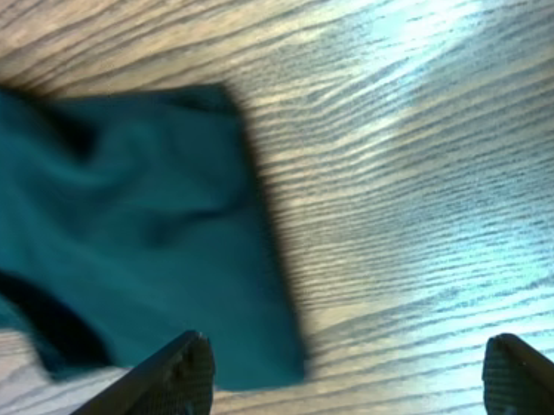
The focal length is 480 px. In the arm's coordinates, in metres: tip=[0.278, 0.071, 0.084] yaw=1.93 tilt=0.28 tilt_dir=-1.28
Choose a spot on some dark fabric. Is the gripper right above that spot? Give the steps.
Dark fabric: pixel (73, 221)
Where the gripper would land: (419, 179)
Error right in the picture ≈ -0.165 m
Error up in the picture ≈ -0.042 m
Picture right, in the arm's axes = (cos(yaw), sin(yaw)) = (cos(1.93), sin(1.93)) = (-0.352, 0.936)
Picture up, in the arm's axes = (-sin(yaw), cos(yaw)) = (-0.936, -0.352)
Move = error right × picture right + error up × picture up = -0.165 × (-0.352, 0.936) + (-0.042) × (-0.936, -0.352) = (0.097, -0.140) m
Goal = tip + move = (0.278, 0.071) + (0.097, -0.140) = (0.375, -0.069) m
Length of the move = √(0.097² + (-0.140)²) = 0.170 m
Lined up (within 0.02 m)? 0.170 ≥ 0.02, so no
